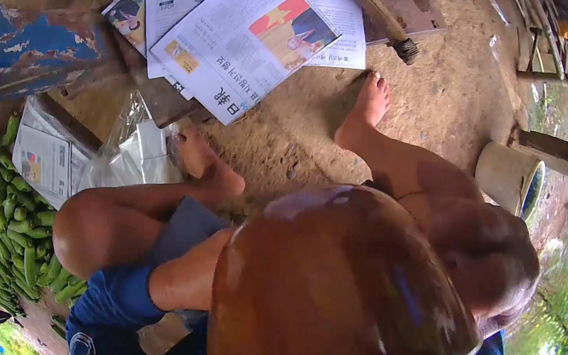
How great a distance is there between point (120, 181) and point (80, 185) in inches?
6.29

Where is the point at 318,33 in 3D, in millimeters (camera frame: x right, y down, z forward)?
(68, -254, 366)

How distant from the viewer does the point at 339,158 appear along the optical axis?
0.701 meters

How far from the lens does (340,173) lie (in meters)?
0.713

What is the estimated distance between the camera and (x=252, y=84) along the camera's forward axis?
0.388m

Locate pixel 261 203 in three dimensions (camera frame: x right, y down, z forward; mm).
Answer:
(-68, 77, 711)

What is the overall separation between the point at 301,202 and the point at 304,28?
0.504 m

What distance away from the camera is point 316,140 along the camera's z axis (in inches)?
26.39

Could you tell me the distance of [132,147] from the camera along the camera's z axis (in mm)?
533

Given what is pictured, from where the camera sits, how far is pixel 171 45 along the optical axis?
1.071 ft

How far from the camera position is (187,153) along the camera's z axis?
58.6cm

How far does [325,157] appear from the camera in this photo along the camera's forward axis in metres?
0.690

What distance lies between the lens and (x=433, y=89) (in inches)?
26.07

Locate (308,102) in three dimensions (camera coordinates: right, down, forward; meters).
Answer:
(0.071, -0.206, 0.633)

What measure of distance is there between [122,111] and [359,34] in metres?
0.599

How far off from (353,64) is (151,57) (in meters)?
0.362

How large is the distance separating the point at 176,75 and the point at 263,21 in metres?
0.176

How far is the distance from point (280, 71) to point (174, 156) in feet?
1.211
